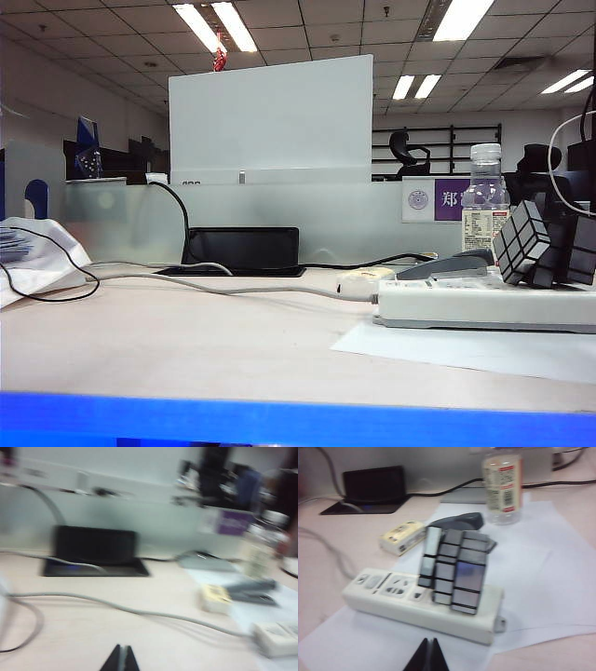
Of the two, the surface at (119,598) and the power strip at pixel (283,637), the farther is the surface at (119,598).
Of the two, the surface at (24,500) and the surface at (232,571), the farther is the surface at (232,571).
Of the two, the surface at (86,579) and the surface at (208,503), the farther is the surface at (208,503).
The surface at (86,579) lies at a distance from the power strip at pixel (283,637) of about 404 mm.
Looking through the camera, the surface at (102,535) is about 649 mm away.
The range from the camera to the surface at (90,505) is 639 mm.
A straight line from the surface at (119,598) to the surface at (208,503) would be 521 mm long.
